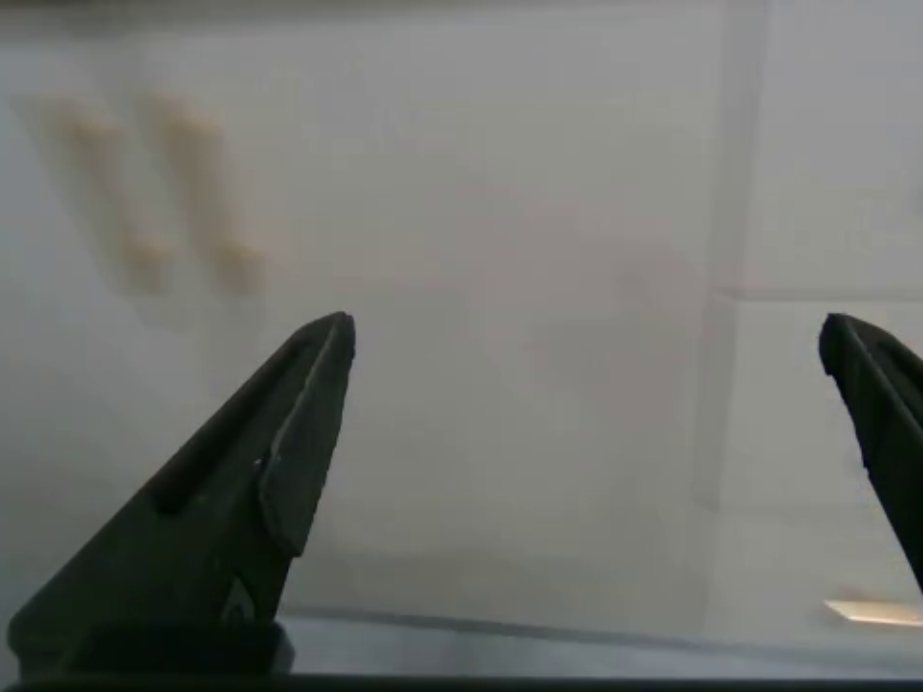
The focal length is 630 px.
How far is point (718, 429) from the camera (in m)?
0.500
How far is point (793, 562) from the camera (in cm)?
58.8
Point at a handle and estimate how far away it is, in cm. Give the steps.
Location: (195, 137)
Edges: (181, 102), (239, 279)
Span in the image = √((239 − 181)² + (279 − 102)²) = 186 px
Physical span ≈ 13.1 cm
Distance from the camera = focal length × physical span / span in the image = 630 × 13.1 / 186 = 44.4 cm
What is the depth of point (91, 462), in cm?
68.2
